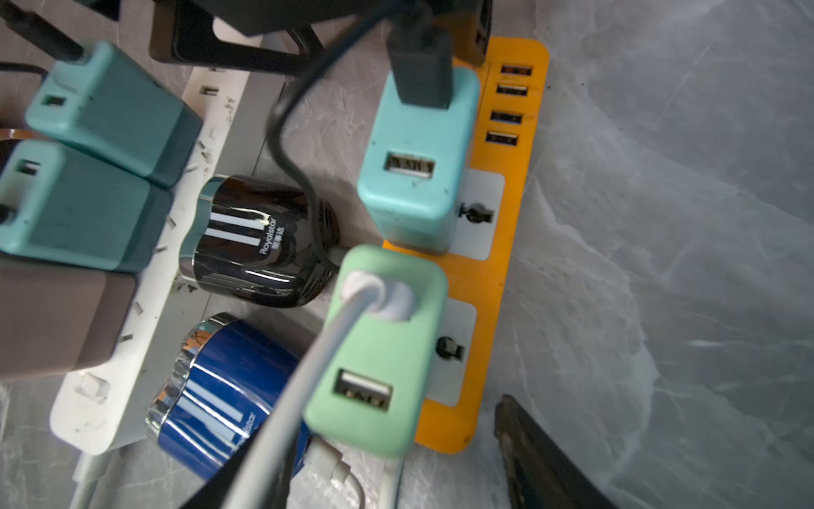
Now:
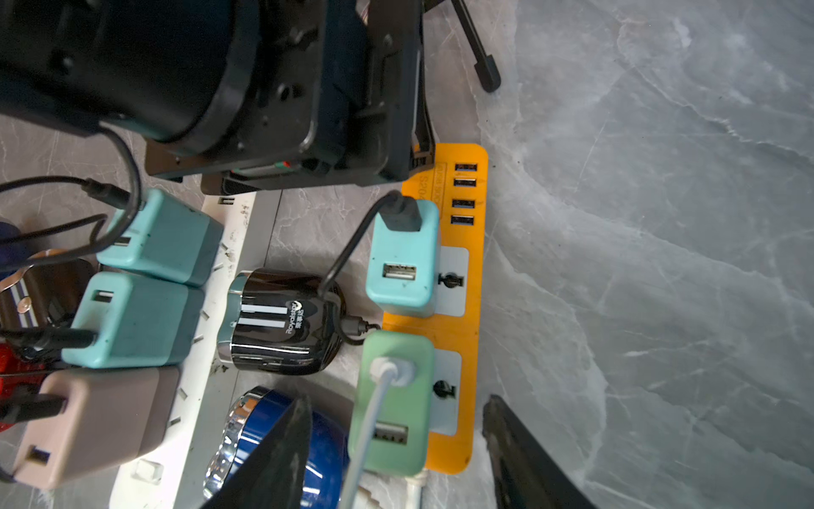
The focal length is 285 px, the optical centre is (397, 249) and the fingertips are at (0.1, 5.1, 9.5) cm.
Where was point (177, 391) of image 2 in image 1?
[132, 304]
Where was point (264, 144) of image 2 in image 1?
out of view
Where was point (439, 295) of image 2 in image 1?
[458, 230]
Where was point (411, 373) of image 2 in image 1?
[406, 304]
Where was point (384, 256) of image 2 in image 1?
[390, 141]
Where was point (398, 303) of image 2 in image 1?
[402, 211]
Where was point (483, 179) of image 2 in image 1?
[538, 87]
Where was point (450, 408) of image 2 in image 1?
[454, 373]
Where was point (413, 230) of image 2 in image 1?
[438, 106]
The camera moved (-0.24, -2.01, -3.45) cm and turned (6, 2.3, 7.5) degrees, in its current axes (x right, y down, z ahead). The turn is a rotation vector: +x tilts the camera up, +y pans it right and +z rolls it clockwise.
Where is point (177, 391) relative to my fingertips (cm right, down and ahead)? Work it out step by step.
In image 1: (132, 304)
Lens distortion: small
Corrected for the turn = (132, 304) rotated by (-6, -2.3, -7.5) degrees = (113, 376)
Parallax in x = 113 − 177 = -64 px
Pixels from centre = 113 − 397 = -284 px
Depth = (focal length × move right − pixels from centre × move ahead) ÷ parallax = (285 × (-0.24) − (-284) × (-3.45)) ÷ (-64) = (-68.4 − 979.8) ÷ (-64) = -1048.2 ÷ (-64) = 16.4 cm
Right of the camera ≈ -12.7 cm
Down from the camera ≈ 7.7 cm
From the fingertips = (right, down, depth) − fingertips = (-12.7, 7.7, 16.4) − (0.1, 5.1, 9.5) = (-12.8, 2.6, 6.9) cm
Between the fingers? no
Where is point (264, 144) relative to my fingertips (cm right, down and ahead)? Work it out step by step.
In image 1: out of view, so can't triangulate
Estimated depth ≈ 8.3 cm
Right of the camera ≈ -3.9 cm
Down from the camera ≈ -2.8 cm
From the fingertips = (right, down, depth) − fingertips = (-3.9, -2.8, 8.3) − (0.1, 5.1, 9.5) = (-4.0, -7.9, -1.2) cm
Between the fingers? no
